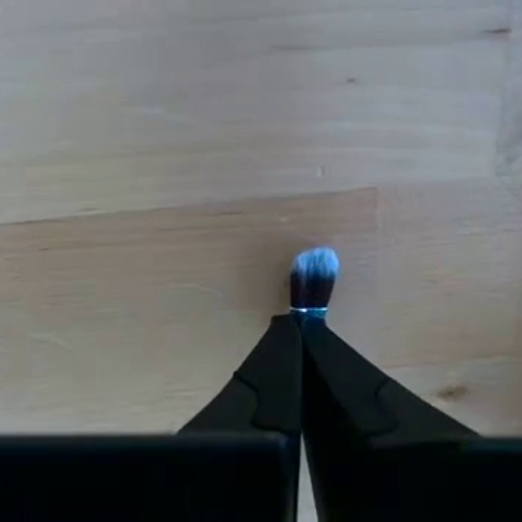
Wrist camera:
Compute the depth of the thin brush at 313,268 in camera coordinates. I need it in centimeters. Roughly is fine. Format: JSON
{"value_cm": 10}
